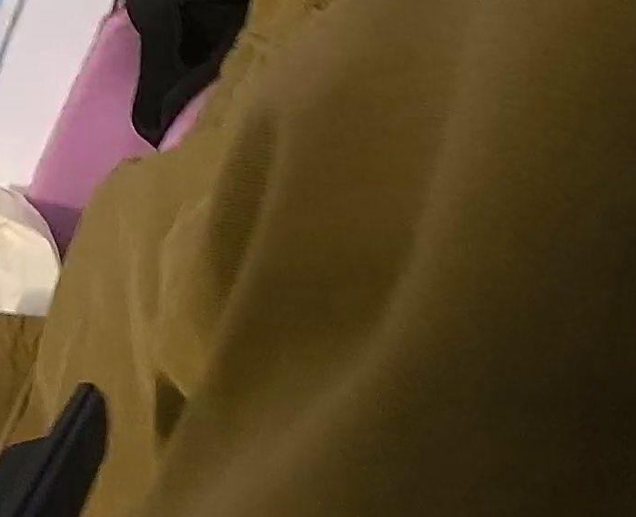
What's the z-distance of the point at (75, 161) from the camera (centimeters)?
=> 45.0 centimeters
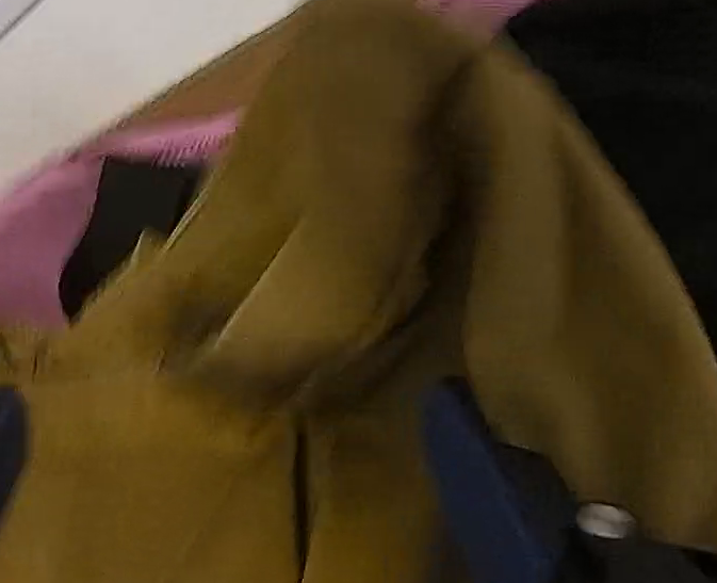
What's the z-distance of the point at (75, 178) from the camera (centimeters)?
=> 31.9 centimeters
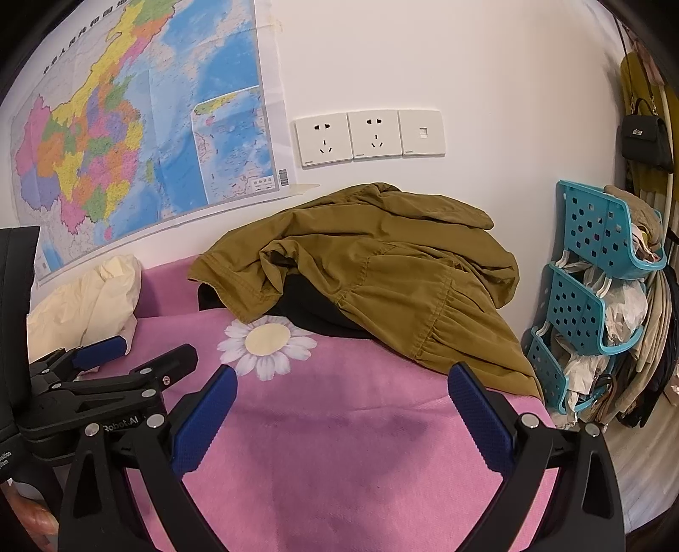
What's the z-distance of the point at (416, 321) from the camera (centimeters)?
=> 26.0 centimeters
